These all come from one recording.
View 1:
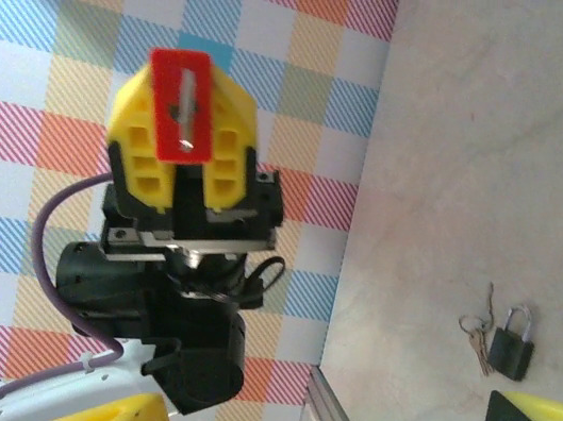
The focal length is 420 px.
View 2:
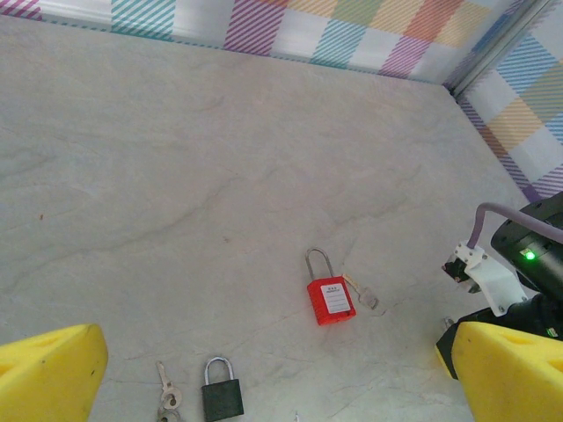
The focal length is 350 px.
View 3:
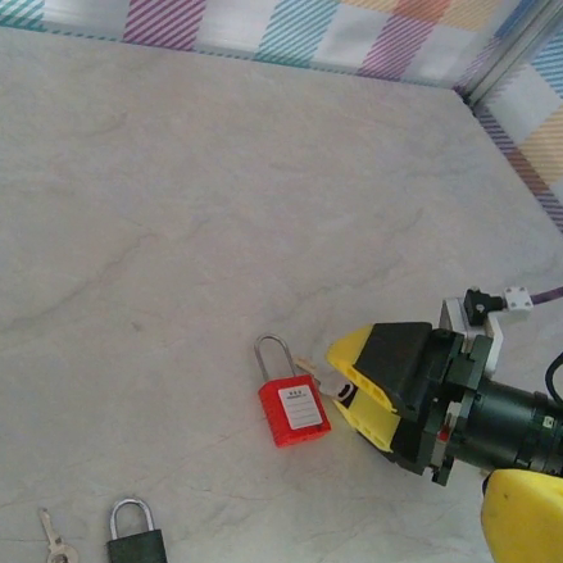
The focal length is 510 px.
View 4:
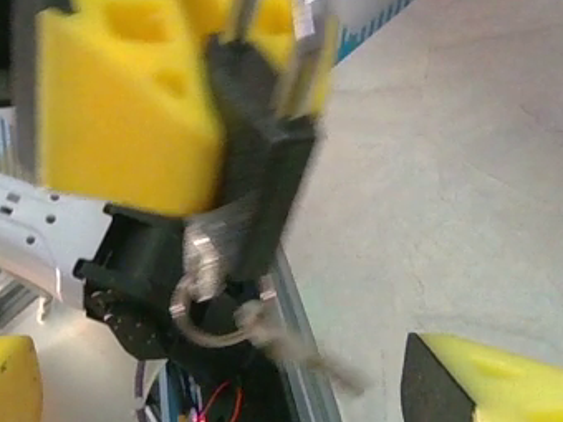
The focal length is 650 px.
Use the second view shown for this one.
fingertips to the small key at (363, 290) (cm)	33.8
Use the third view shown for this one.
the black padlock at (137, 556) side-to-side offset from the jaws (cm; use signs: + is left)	5.0
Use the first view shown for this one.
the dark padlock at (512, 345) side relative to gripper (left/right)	right
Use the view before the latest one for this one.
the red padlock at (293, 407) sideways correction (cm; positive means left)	-4.9
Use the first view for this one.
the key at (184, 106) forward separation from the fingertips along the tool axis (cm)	8.5
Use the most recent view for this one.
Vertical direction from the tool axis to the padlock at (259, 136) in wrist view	up
